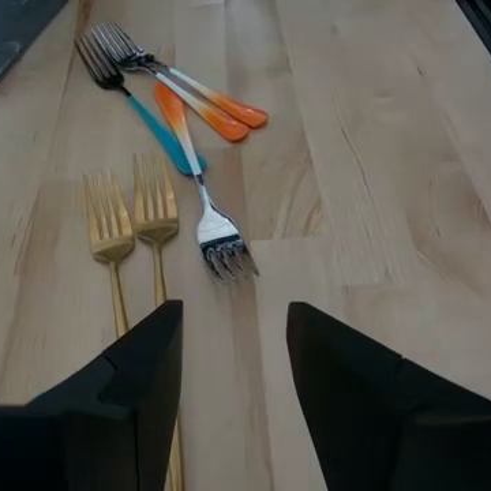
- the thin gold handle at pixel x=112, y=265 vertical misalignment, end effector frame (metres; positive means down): 0.043
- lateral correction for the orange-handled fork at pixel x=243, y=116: right
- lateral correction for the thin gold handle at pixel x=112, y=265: left
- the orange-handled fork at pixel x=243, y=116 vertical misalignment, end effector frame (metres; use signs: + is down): -0.037
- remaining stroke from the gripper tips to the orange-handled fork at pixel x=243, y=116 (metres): 0.235
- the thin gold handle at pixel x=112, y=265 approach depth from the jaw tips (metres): 0.145
